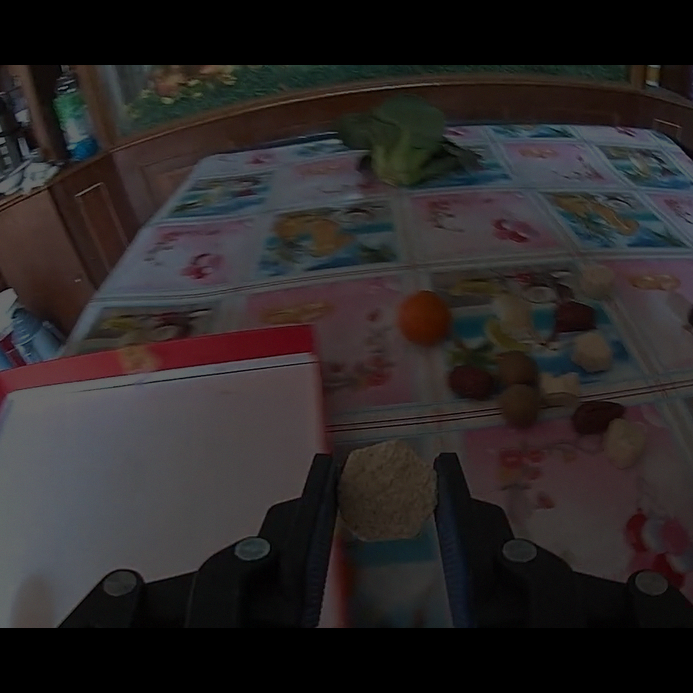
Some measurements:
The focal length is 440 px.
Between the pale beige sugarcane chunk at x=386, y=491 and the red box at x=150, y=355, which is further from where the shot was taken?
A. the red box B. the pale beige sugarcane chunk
A. the red box
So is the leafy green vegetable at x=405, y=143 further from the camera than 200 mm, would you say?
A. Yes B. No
A. Yes
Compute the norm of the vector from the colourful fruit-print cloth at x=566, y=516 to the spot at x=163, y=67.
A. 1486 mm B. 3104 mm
A. 1486 mm
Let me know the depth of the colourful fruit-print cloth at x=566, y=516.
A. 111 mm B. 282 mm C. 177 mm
C. 177 mm
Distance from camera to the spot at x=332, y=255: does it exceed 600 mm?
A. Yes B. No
B. No
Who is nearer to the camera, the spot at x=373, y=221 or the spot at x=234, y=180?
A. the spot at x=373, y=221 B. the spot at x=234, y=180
A. the spot at x=373, y=221
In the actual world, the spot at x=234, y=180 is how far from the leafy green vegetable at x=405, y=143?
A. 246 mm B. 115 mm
A. 246 mm
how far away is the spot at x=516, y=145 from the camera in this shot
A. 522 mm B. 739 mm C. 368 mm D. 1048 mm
A. 522 mm
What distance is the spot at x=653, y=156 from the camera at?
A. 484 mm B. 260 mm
A. 484 mm
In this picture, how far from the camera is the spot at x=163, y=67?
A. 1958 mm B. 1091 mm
B. 1091 mm
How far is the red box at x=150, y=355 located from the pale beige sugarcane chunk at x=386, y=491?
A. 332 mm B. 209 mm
B. 209 mm
